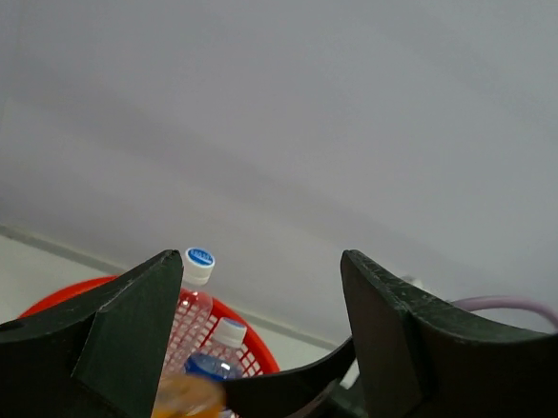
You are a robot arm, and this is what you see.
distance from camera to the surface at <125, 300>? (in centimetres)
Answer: ~9 centimetres
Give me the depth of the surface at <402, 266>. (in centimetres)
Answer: ~73 centimetres
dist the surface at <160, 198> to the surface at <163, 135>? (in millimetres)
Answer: ~111 millimetres
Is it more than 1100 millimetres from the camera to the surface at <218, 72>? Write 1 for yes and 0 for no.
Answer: 0
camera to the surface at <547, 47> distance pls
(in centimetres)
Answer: ~55 centimetres
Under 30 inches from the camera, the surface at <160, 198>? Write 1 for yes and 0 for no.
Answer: 1
